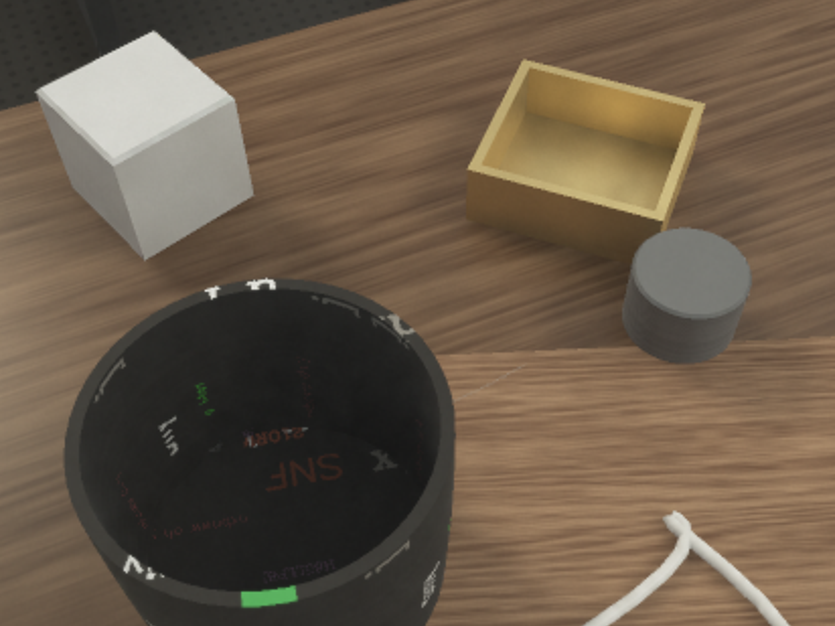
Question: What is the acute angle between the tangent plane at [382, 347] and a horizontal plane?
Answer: Approximately 89 degrees

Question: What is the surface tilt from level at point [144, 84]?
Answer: Approximately 0 degrees

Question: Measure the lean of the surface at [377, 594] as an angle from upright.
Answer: Approximately 1 degree

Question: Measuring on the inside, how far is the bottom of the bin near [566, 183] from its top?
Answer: Approximately 2.1 cm

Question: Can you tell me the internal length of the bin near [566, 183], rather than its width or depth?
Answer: Approximately 6.1 cm

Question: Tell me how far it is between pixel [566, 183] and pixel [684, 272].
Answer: Approximately 7.4 cm

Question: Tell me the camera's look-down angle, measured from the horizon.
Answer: Approximately 51 degrees

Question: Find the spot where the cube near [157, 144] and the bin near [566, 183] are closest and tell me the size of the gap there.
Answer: Approximately 7.8 cm

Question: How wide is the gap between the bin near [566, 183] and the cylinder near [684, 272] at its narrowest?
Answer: Approximately 0.6 cm

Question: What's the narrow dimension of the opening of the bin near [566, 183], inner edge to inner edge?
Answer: Approximately 5.4 cm

